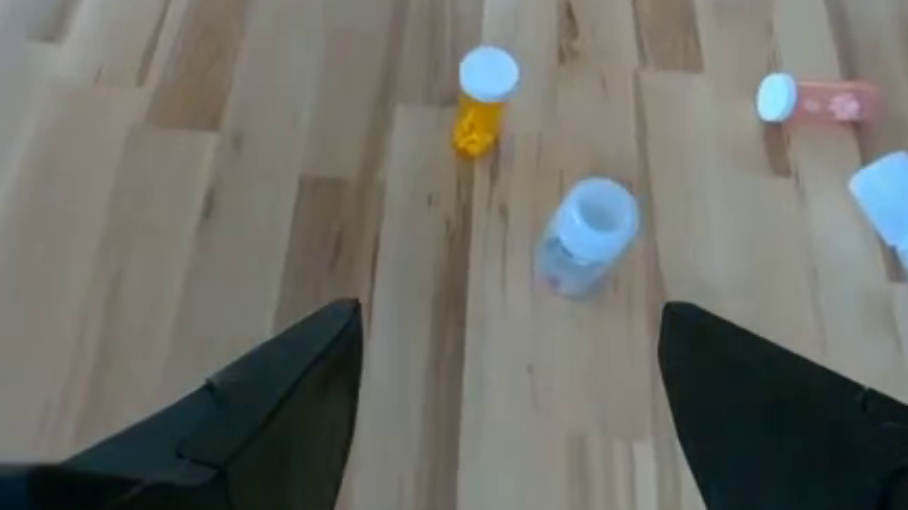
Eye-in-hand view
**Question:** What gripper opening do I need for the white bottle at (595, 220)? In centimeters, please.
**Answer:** Approx. 3.3 cm

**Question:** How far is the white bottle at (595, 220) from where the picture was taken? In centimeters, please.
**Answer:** Approx. 28.3 cm

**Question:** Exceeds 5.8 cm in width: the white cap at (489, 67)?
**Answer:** No

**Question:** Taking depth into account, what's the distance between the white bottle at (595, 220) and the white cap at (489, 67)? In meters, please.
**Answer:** Approx. 0.085 m

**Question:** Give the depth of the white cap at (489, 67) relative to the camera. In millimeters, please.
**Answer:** Approx. 306 mm

